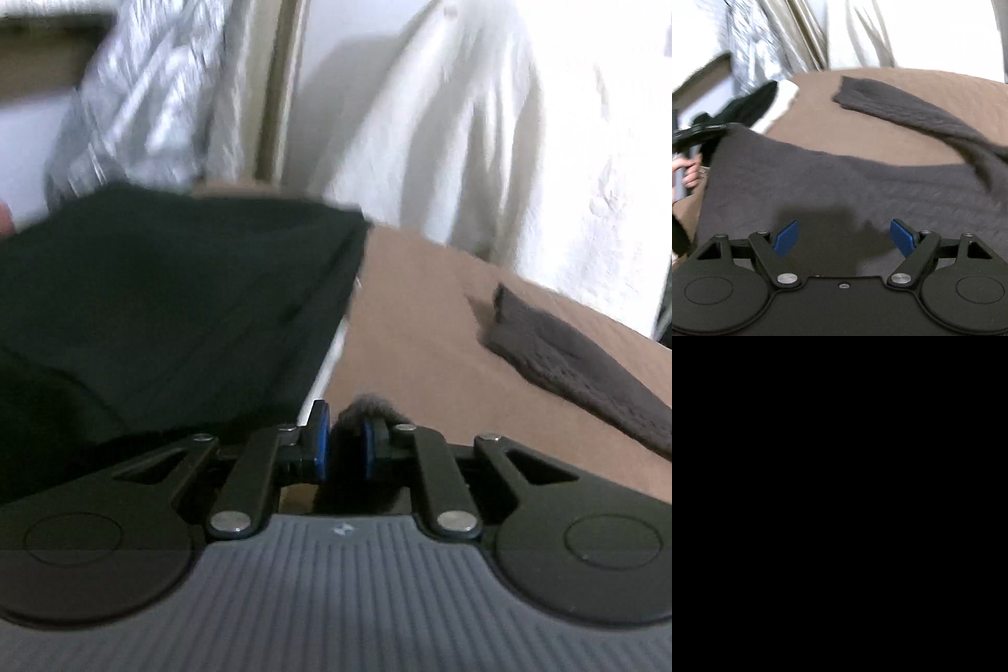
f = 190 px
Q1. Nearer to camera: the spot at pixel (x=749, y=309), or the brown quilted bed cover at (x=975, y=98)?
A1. The spot at pixel (x=749, y=309).

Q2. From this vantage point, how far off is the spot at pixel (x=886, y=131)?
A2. 36.5 centimetres.

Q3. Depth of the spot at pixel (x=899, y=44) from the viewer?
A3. 57.3 centimetres.

